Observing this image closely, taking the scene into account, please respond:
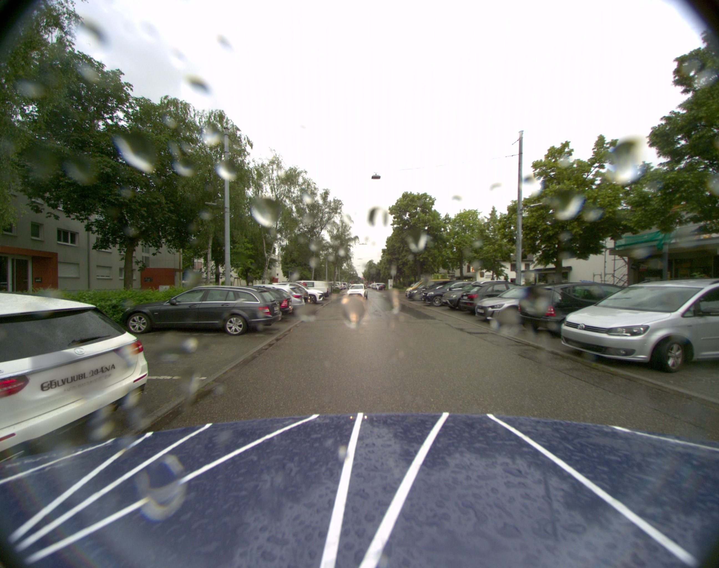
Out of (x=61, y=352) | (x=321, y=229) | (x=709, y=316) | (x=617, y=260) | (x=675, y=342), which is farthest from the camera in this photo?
(x=321, y=229)

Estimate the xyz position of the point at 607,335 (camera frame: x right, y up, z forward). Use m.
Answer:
(4.70, -0.93, 4.82)

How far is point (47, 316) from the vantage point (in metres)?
2.61

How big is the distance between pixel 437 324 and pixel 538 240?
38.4 ft

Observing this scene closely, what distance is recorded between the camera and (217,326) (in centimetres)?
738

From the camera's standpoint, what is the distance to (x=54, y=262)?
51.2ft

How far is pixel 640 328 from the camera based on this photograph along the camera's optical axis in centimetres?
454

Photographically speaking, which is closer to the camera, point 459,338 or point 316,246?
point 459,338

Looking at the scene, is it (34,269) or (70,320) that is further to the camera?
(34,269)

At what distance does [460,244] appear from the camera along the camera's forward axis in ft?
109

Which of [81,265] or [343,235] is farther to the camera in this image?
[343,235]

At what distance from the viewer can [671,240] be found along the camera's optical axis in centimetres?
1552

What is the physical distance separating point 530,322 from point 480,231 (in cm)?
2242

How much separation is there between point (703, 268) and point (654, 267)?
6.71 feet

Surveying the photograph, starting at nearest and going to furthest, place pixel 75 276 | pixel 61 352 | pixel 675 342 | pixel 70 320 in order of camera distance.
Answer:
pixel 61 352
pixel 70 320
pixel 675 342
pixel 75 276

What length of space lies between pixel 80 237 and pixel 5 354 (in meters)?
29.3

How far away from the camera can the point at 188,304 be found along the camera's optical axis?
24.9ft

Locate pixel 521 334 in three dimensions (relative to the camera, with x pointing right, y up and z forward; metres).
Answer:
(5.37, -1.58, 8.43)

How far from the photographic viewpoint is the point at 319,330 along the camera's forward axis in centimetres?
926

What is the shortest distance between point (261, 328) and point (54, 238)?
79.1 feet

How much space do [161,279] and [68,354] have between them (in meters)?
35.7

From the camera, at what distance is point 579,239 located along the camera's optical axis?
60.7 feet

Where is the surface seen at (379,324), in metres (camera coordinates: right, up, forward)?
(0.75, -1.54, 10.36)
